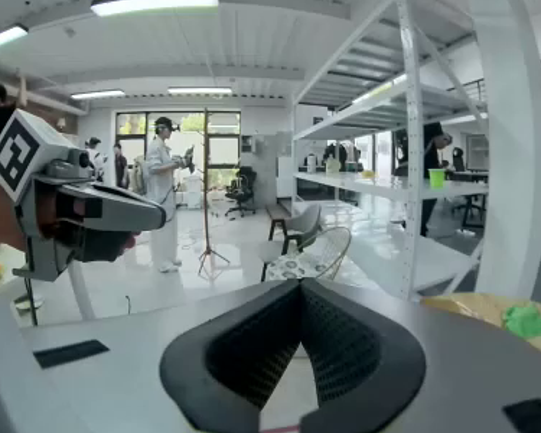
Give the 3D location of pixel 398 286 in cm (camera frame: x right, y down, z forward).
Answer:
(54.8, 33.1, 86.4)

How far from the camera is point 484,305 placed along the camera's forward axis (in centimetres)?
47.0

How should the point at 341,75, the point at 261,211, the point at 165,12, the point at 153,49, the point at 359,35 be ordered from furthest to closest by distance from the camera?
the point at 261,211, the point at 153,49, the point at 165,12, the point at 341,75, the point at 359,35

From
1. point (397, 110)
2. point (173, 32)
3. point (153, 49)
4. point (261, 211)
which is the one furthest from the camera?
point (261, 211)

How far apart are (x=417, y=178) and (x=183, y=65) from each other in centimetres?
410.4

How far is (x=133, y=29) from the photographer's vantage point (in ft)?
6.667

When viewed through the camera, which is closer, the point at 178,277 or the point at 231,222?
the point at 178,277

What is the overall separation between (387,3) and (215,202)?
16.487 ft

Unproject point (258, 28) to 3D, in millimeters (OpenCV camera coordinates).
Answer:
(-245, -2384, 2178)

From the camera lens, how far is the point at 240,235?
360.1 cm

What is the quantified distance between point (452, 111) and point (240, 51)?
3.154 metres

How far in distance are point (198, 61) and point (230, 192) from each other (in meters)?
2.730

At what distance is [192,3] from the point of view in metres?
1.314

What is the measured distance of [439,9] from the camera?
0.527 metres

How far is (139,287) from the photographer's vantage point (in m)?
2.066

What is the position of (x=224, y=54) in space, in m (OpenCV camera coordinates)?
(-0.836, -2.516, 2.878)

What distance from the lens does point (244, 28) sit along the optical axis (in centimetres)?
217.9

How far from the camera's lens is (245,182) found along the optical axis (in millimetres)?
4892

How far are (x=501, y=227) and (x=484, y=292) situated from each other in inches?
13.25

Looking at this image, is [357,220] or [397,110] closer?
[397,110]

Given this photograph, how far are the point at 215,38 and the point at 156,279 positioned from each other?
3109 mm

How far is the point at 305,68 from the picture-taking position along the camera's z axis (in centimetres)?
332.0

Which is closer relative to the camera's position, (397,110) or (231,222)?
(397,110)
